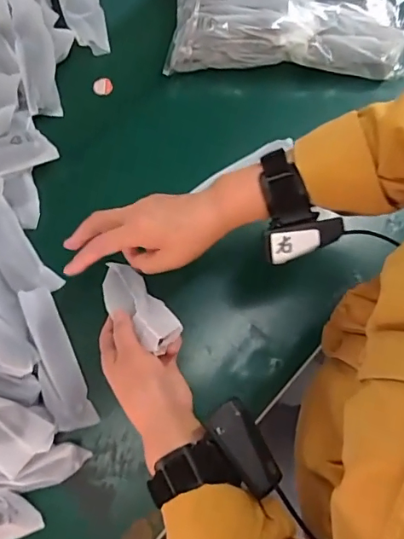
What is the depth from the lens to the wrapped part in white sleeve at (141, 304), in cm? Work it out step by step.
Edge pixels: (106, 263), (180, 335)
True size parallel to the image plane ≈ 9.9 cm
Apparent size = sqrt((180 - 106)^2 + (335 - 263)^2) = 103 px
Focal length ≈ 480 px
Distance = focal length * true size / apparent size = 480 * 9.9 / 103 = 46.1 cm
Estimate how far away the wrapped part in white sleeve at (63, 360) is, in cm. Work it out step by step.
Edge pixels: (25, 291), (78, 429)
True size parallel to the image plane ≈ 15.7 cm
Apparent size = sqrt((78 - 25)^2 + (429 - 291)^2) = 148 px
Distance = focal length * true size / apparent size = 480 * 15.7 / 148 = 50.9 cm
